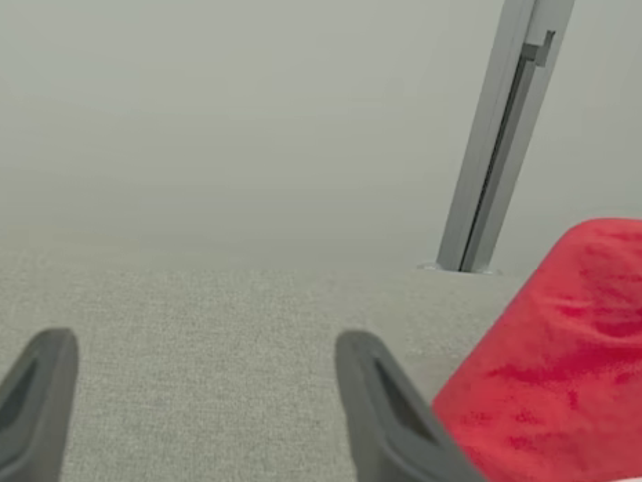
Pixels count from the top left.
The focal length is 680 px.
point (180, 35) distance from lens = 70.2 centimetres.
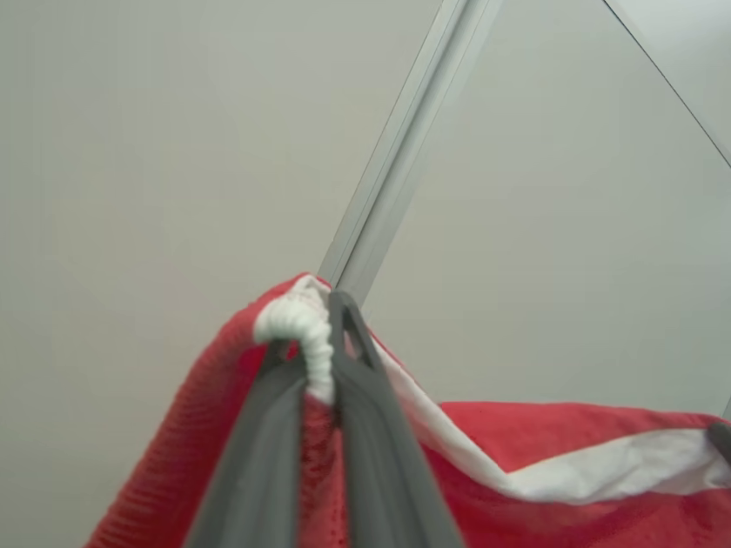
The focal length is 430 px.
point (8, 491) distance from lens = 33.1 centimetres.
